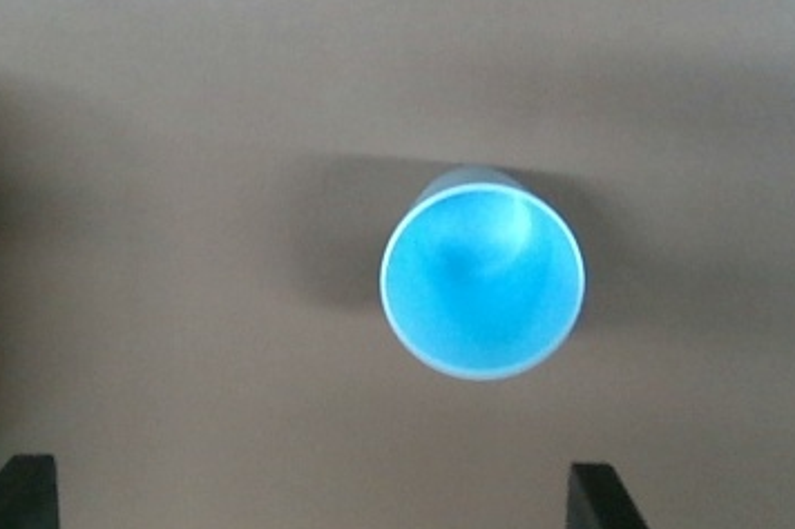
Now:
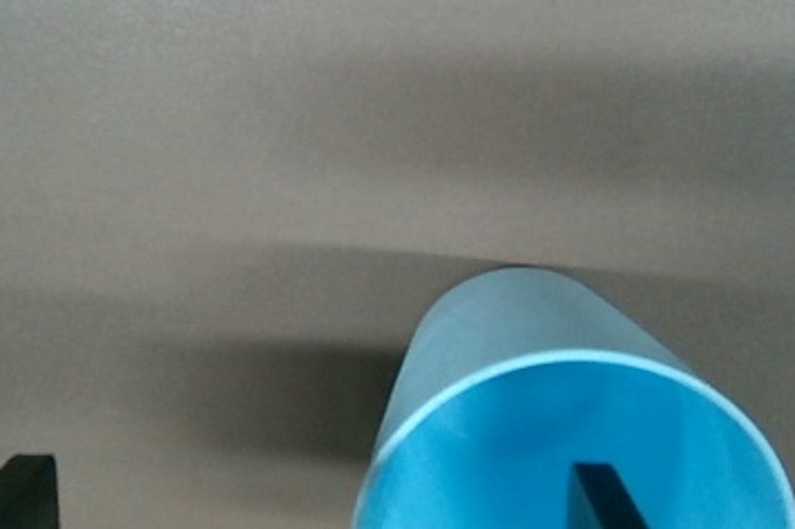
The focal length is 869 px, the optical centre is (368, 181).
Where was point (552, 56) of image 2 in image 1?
[490, 51]
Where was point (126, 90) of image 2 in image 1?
[256, 68]
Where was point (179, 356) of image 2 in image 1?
[282, 218]
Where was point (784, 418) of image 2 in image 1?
[624, 255]
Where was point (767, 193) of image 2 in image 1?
[610, 126]
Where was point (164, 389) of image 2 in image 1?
[273, 237]
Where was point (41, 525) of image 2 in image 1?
on the gripper
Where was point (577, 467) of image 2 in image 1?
on the gripper
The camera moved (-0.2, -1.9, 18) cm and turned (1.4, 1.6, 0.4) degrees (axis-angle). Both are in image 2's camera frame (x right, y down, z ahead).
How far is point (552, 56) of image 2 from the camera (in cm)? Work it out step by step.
Match in image 1: (490, 51)
Lens distortion: small
Corrected for the turn = (490, 51) rotated by (-1.4, -1.6, -0.4) degrees = (464, 72)
Parallax in x = 464 - 552 = -88 px
Pixels from centre = 464 - 368 = 96 px
Depth = (focal length · move right - pixels from centre · move ahead) / parallax = (869 · (-0.2) - 96 · 18) / (-88) = (-173.8 - 1728) / (-88) = -1901.8 / (-88) = 21.6 cm
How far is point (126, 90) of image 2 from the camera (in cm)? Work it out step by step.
Match in image 1: (256, 68)
Lens distortion: small
Corrected for the turn = (256, 68) rotated by (-1.4, -1.6, -0.4) degrees = (231, 90)
Parallax in x = 231 - 126 = 105 px
Pixels from centre = 231 - 368 = -137 px
Depth = (focal length · move right - pixels from centre · move ahead) / parallax = (869 · (-0.2) - (-137) · 18) / 105 = (-173.8 - (-2466)) / 105 = 2292.2 / 105 = 21.8 cm
